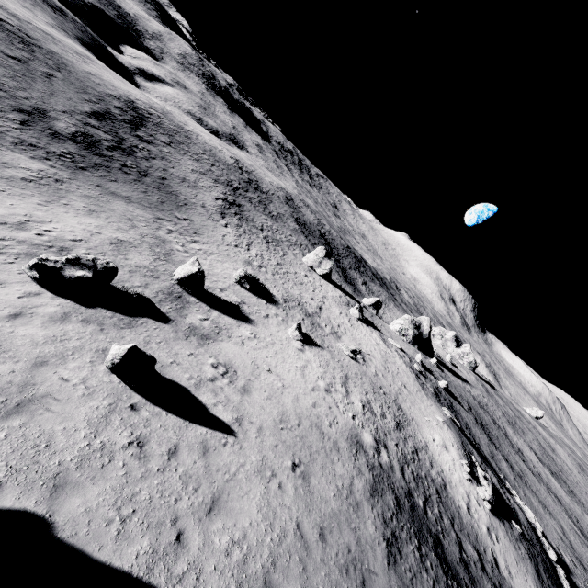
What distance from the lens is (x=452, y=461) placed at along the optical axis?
24.3m

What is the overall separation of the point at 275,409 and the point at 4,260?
13.6 metres

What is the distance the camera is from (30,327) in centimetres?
1028

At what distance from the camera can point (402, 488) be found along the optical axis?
16312 millimetres

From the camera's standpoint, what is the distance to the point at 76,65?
43438 millimetres

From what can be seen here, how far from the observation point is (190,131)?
6419 centimetres

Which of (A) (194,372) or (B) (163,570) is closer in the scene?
(B) (163,570)

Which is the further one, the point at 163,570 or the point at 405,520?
the point at 405,520

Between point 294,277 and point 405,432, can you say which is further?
point 294,277

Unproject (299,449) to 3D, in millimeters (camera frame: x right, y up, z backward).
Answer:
(264, -6894, -13016)

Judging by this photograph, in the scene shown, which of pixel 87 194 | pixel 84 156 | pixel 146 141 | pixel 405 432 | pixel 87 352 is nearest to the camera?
pixel 87 352

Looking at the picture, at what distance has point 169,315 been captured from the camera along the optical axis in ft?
54.4

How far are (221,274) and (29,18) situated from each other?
6044cm

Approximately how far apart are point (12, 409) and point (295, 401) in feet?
39.0

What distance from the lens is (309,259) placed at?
184 feet

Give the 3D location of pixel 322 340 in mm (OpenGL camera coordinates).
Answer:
(2929, -4695, -29750)

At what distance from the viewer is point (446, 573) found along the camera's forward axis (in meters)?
13.3

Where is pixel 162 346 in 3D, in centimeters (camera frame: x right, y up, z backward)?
(-610, -245, -1361)

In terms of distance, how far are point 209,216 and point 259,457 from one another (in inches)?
1451

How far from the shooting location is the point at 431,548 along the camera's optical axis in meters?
14.0

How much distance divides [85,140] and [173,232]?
13.8 meters

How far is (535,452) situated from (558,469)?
14.9m

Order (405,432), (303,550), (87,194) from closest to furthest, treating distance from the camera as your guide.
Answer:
(303,550) → (405,432) → (87,194)
